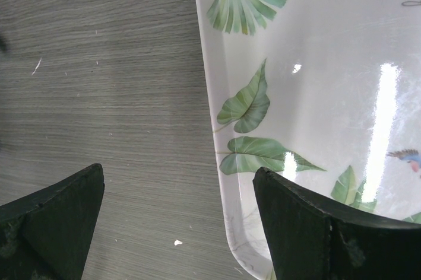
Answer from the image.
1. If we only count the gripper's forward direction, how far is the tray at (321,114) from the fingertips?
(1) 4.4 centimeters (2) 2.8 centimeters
(1)
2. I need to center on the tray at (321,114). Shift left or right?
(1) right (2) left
(1)
